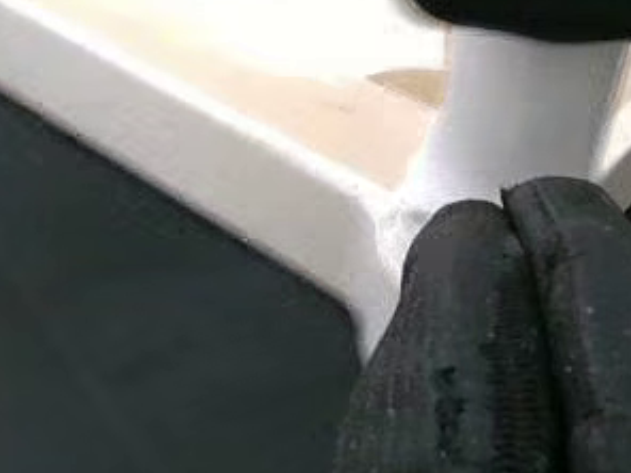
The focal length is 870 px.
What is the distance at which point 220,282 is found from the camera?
236 millimetres

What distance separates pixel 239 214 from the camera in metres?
0.244

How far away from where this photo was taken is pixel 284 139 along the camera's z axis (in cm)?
22.8

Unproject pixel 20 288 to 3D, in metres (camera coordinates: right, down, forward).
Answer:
(-0.078, 0.013, 0.253)

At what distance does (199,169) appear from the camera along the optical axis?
0.248m

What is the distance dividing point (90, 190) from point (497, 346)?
23.7cm

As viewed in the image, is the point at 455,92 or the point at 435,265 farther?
the point at 455,92

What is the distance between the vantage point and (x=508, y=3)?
134mm

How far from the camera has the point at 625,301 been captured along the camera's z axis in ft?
0.221

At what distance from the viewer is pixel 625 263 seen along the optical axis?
0.237 feet

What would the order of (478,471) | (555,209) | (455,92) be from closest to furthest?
1. (478,471)
2. (555,209)
3. (455,92)

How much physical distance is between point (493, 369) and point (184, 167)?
19.6 cm

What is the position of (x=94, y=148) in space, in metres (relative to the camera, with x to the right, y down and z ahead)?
(-0.072, -0.030, 0.304)

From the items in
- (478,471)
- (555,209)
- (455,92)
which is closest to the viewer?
(478,471)

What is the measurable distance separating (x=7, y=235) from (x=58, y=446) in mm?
95

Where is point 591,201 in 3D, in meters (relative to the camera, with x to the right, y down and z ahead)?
(0.028, -0.003, 0.085)

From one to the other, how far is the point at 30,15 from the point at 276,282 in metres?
0.141

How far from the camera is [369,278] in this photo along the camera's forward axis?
207 millimetres

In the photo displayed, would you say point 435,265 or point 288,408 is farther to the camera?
point 288,408

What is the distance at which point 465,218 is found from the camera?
85mm

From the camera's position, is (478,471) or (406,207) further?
(406,207)

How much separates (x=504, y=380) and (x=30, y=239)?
0.224 metres
